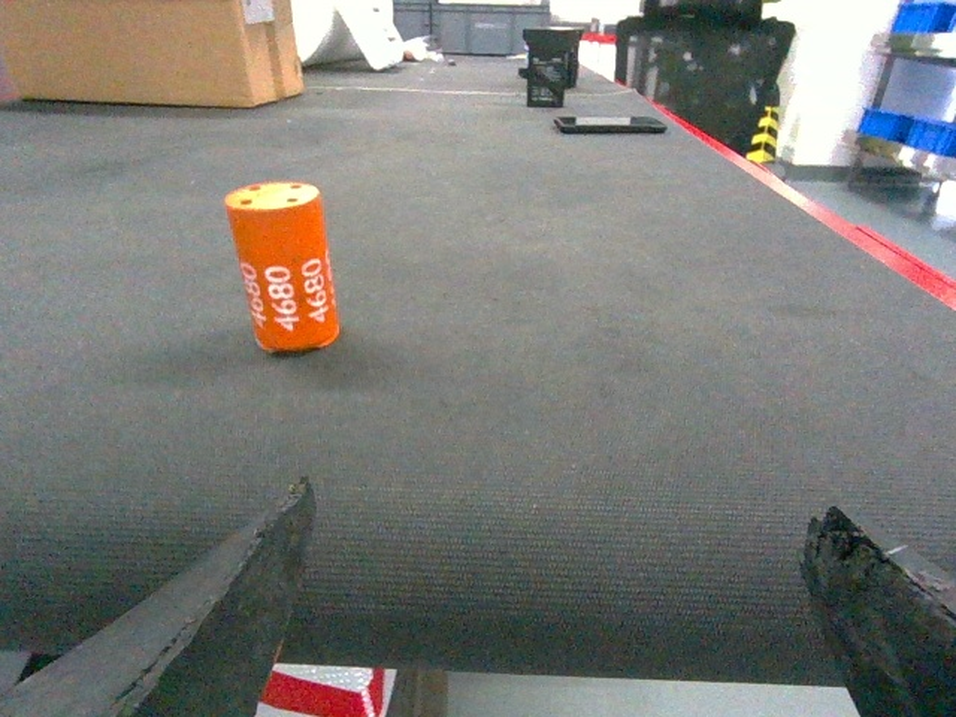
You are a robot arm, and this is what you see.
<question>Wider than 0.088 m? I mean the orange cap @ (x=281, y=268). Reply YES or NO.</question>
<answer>NO.</answer>
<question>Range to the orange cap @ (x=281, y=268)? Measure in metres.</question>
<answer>0.291 m.</answer>
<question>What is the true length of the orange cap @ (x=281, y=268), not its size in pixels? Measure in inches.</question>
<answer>3.4 in.</answer>
